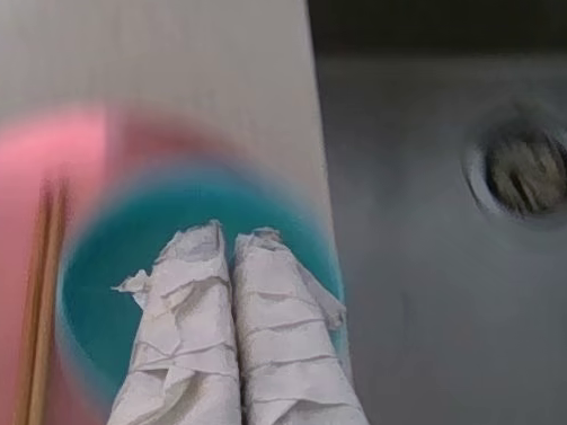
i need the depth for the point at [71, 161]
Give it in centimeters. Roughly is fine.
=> roughly 34 cm
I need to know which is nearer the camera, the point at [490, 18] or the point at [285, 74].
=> the point at [285, 74]
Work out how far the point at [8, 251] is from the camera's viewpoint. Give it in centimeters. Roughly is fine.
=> roughly 32 cm
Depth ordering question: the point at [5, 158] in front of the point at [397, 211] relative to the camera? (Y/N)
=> Y
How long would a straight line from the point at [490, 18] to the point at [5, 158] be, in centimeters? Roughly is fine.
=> roughly 48 cm
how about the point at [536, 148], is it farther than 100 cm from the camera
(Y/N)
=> N
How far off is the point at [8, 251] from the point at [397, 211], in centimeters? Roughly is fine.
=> roughly 37 cm
